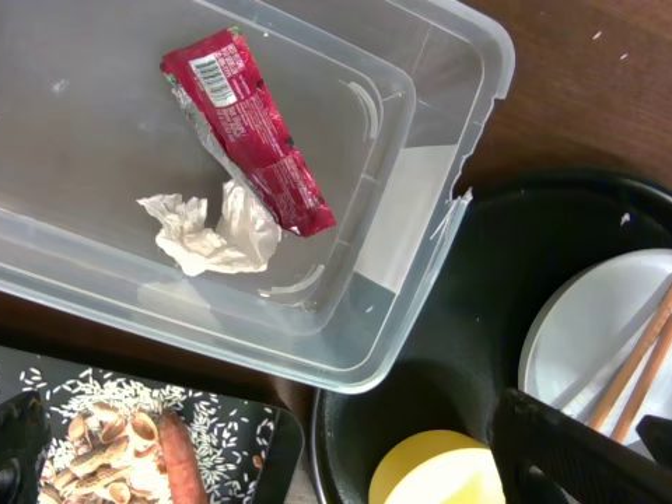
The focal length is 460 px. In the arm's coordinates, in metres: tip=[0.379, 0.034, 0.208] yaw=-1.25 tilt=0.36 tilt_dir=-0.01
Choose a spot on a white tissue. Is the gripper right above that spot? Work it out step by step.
White tissue: pixel (233, 249)
Where the gripper would land: (234, 273)
Gap right in the picture ≈ 0.000 m
Gap up in the picture ≈ 0.015 m
Picture right, in the arm's axes = (cos(yaw), sin(yaw)) = (cos(-1.25), sin(-1.25)) = (0.315, -0.949)
Picture up, in the arm's axes = (-sin(yaw), cos(yaw)) = (0.949, 0.315)
Move = gap right * picture right + gap up * picture up = 0.000 * (0.315, -0.949) + 0.015 * (0.949, 0.315) = (0.014, 0.005) m
New position = tip + move = (0.379, 0.034) + (0.014, 0.005) = (0.393, 0.039) m
Distance to move = sqrt(0.014^2 + 0.005^2) = 0.015 m
Lined up (within 0.02 m)? 0.015 < 0.02, so yes
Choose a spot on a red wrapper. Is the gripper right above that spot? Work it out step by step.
Red wrapper: pixel (210, 69)
Where the gripper would land: (234, 273)
Gap right in the picture ≈ -0.013 m
Gap up in the picture ≈ 0.121 m
Picture right, in the arm's axes = (cos(yaw), sin(yaw)) = (cos(-1.25), sin(-1.25)) = (0.315, -0.949)
Picture up, in the arm's axes = (-sin(yaw), cos(yaw)) = (0.949, 0.315)
Move = gap right * picture right + gap up * picture up = -0.013 * (0.315, -0.949) + 0.121 * (0.949, 0.315) = (0.111, 0.050) m
New position = tip + move = (0.379, 0.034) + (0.111, 0.050) = (0.490, 0.084) m
Distance to move = sqrt(0.111^2 + 0.050^2) = 0.122 m
Lined up (within 0.02 m)? 0.122 >= 0.02, so no
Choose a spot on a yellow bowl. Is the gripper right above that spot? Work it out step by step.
Yellow bowl: pixel (437, 468)
Where the gripper would land: (234, 273)
Gap right in the picture ≈ 0.134 m
Gap up in the picture ≈ -0.132 m
Picture right, in the arm's axes = (cos(yaw), sin(yaw)) = (cos(-1.25), sin(-1.25)) = (0.315, -0.949)
Picture up, in the arm's axes = (-sin(yaw), cos(yaw)) = (0.949, 0.315)
Move = gap right * picture right + gap up * picture up = 0.134 * (0.315, -0.949) + (-0.132) * (0.949, 0.315) = (-0.083, -0.169) m
New position = tip + move = (0.379, 0.034) + (-0.083, -0.169) = (0.296, -0.135) m
Distance to move = sqrt((-0.083)^2 + (-0.169)^2) = 0.188 m
Lined up (within 0.02 m)? 0.188 >= 0.02, so no
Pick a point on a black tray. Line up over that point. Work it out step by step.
Black tray: pixel (546, 226)
Where the gripper would land: (234, 273)
Gap right in the picture ≈ 0.232 m
Gap up in the picture ≈ 0.027 m
Picture right, in the arm's axes = (cos(yaw), sin(yaw)) = (cos(-1.25), sin(-1.25)) = (0.315, -0.949)
Picture up, in the arm's axes = (-sin(yaw), cos(yaw)) = (0.949, 0.315)
Move = gap right * picture right + gap up * picture up = 0.232 * (0.315, -0.949) + 0.027 * (0.949, 0.315) = (0.099, -0.212) m
New position = tip + move = (0.379, 0.034) + (0.099, -0.212) = (0.478, -0.178) m
Distance to move = sqrt(0.099^2 + (-0.212)^2) = 0.234 m
Lined up before the move (within 0.02 m)? 0.234 >= 0.02, so no
